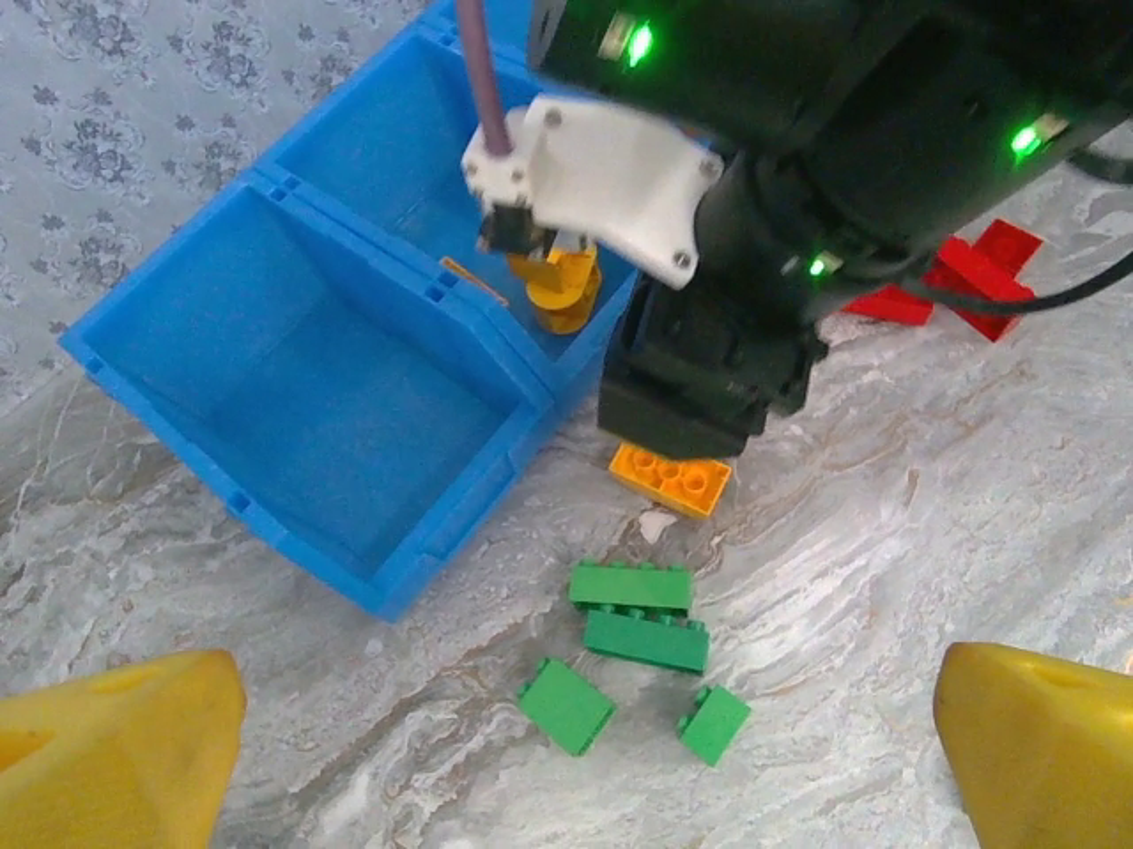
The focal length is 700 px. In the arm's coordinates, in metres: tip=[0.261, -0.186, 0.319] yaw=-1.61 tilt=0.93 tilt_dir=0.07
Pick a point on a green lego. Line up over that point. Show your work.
Green lego: pixel (569, 708)
Spot straight below the gripper: (676, 757)
Offset right in the image ~ -0.051 m
Offset up in the image ~ 0.022 m
Image right, in the arm's axes = (cos(yaw), sin(yaw)) = (cos(-1.61), sin(-1.61)) = (-0.039, -0.999)
Image up, in the arm's axes = (-sin(yaw), cos(yaw)) = (0.999, -0.039)
Move = offset right * image right + offset up * image up = -0.051 * (-0.039, -0.999) + 0.022 * (0.999, -0.039) = (0.024, 0.050) m
New position = tip + move = (0.261, -0.186) + (0.024, 0.050) = (0.285, -0.136) m
Length of the move = sqrt(0.024**2 + 0.050**2) = 0.055 m
Lined up already (within 0.02 m)? 0.055 >= 0.02, so no
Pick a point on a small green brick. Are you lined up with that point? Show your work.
Small green brick: pixel (666, 644)
Spot straight below the gripper: (676, 757)
Offset right in the image ~ 0.000 m
Offset up in the image ~ 0.052 m
Image right, in the arm's axes = (cos(yaw), sin(yaw)) = (cos(-1.61), sin(-1.61)) = (-0.039, -0.999)
Image up, in the arm's axes = (-sin(yaw), cos(yaw)) = (0.999, -0.039)
Move = offset right * image right + offset up * image up = 0.000 * (-0.039, -0.999) + 0.052 * (0.999, -0.039) = (0.052, -0.002) m
New position = tip + move = (0.261, -0.186) + (0.052, -0.002) = (0.313, -0.188) m
Length of the move = sqrt(0.052**2 + (-0.002)**2) = 0.052 m
Lined up (within 0.02 m)? 0.052 >= 0.02, so no
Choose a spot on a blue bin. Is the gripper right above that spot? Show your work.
Blue bin: pixel (347, 402)
Spot straight below the gripper: (676, 757)
Offset right in the image ~ -0.209 m
Offset up in the image ~ 0.222 m
Image right, in the arm's axes = (cos(yaw), sin(yaw)) = (cos(-1.61), sin(-1.61)) = (-0.039, -0.999)
Image up, in the arm's axes = (-sin(yaw), cos(yaw)) = (0.999, -0.039)
Move = offset right * image right + offset up * image up = -0.209 * (-0.039, -0.999) + 0.222 * (0.999, -0.039) = (0.230, 0.200) m
New position = tip + move = (0.261, -0.186) + (0.230, 0.200) = (0.491, 0.014) m
Length of the move = sqrt(0.230**2 + 0.200**2) = 0.305 m
Lined up (within 0.02 m)? 0.305 >= 0.02, so no
